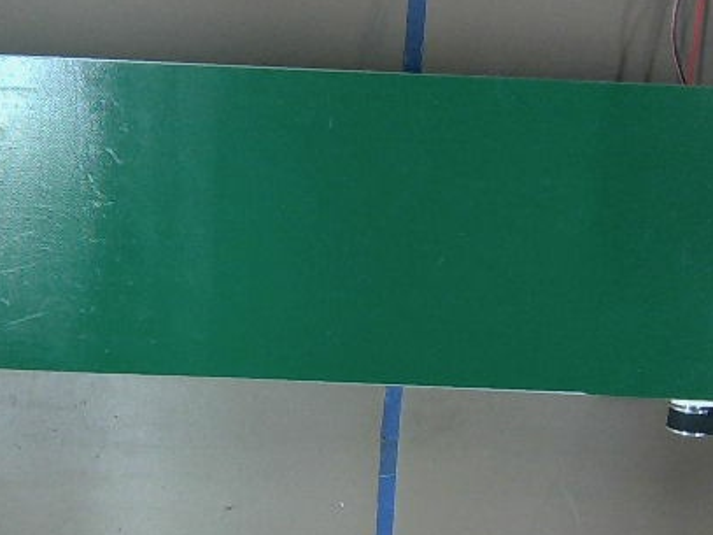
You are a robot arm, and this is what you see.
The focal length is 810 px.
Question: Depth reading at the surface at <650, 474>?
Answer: 48.0 cm

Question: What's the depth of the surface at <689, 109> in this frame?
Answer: 38.1 cm

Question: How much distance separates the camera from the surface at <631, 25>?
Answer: 44.7 cm

